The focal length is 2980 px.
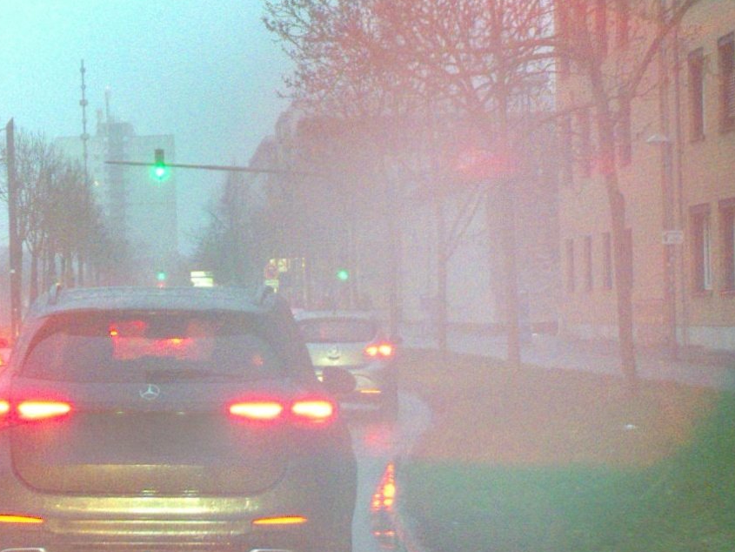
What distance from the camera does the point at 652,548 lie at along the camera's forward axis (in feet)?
54.8

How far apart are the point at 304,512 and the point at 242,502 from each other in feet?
0.91

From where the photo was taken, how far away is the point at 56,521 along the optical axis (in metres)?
12.8

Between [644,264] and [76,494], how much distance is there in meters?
25.5

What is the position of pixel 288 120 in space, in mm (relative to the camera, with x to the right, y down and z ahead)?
(-345, -669, 12946)

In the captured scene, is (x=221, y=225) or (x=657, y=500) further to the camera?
(x=657, y=500)

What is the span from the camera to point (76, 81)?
42.4ft

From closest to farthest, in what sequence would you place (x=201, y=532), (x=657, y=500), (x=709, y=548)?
1. (x=201, y=532)
2. (x=709, y=548)
3. (x=657, y=500)

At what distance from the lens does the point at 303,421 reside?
13.0 meters

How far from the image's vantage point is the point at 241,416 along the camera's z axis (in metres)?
12.9

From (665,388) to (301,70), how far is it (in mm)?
25694

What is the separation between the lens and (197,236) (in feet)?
42.5

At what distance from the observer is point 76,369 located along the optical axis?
12.9m

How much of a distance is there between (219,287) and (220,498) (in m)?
0.91

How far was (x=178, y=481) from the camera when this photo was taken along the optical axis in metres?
12.9

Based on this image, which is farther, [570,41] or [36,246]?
[570,41]

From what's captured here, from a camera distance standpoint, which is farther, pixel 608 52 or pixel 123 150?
pixel 608 52

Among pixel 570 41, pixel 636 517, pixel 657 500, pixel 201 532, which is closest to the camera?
pixel 201 532

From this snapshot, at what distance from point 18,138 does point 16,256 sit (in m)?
0.51

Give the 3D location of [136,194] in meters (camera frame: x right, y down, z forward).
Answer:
(-1.00, -0.35, 12.90)

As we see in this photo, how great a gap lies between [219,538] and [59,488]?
2.38 ft

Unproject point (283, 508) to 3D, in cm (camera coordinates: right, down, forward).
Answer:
(-36, 100, 1283)

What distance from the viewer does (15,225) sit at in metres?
12.8
